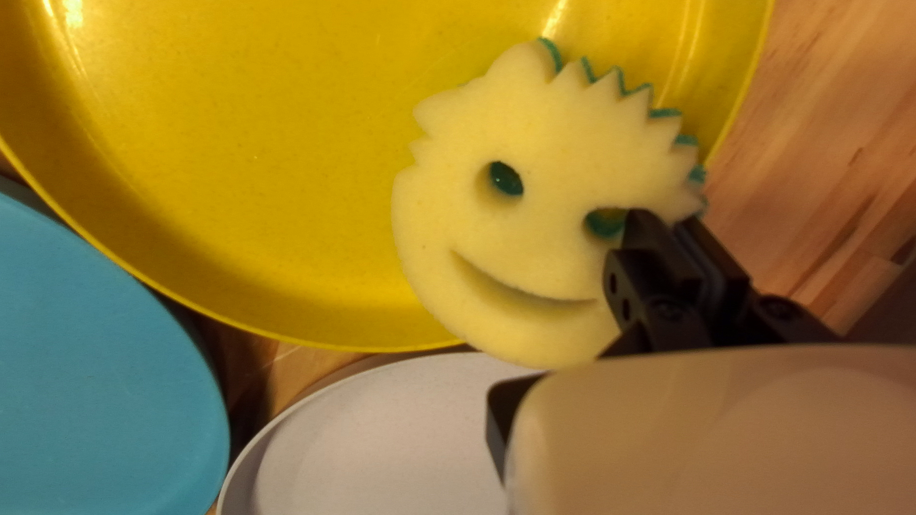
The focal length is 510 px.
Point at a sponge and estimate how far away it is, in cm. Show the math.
Location: (545, 171)
Edge pixels: (445, 327), (618, 68)
Apparent size = sqrt((618 - 445)**2 + (327 - 68)**2) = 311 px
Physical size ~ 9.8 cm
Distance = focal length * physical size / apparent size = 510 * 9.8 / 311 = 16.1 cm
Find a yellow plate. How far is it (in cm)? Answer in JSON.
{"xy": [239, 171], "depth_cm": 19.2}
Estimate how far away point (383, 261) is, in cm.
21.8
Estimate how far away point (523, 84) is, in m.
0.144
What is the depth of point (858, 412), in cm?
6.8
